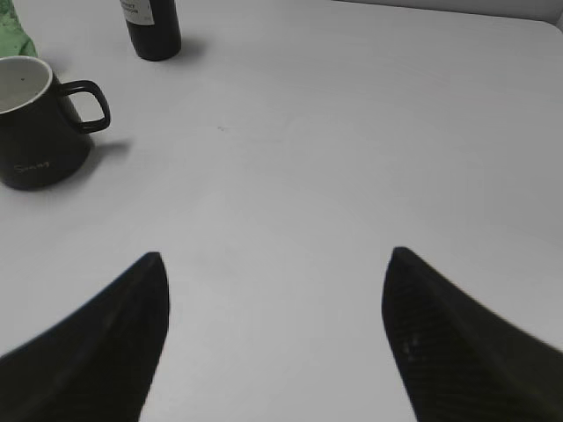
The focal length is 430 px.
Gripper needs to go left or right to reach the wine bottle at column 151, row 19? Left, I think.
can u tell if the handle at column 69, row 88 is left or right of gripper Left for the handle at column 69, row 88.
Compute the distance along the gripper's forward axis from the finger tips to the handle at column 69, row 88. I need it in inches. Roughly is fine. Estimated 11 in.
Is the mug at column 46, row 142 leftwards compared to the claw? Yep
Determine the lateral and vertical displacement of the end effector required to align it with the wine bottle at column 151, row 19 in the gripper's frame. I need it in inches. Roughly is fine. The gripper should go 5 in to the left and 2 in up.
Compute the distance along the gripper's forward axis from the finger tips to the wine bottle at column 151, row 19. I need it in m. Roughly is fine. The wine bottle at column 151, row 19: 0.42 m.
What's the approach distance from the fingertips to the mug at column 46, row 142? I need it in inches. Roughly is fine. About 10 in, forward only.
